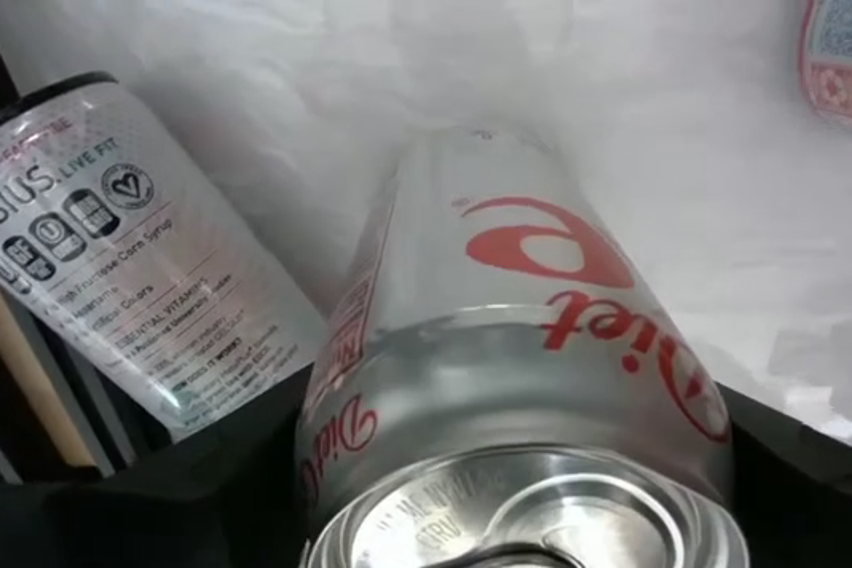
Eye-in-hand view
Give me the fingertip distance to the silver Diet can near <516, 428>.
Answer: About 2.0 in.
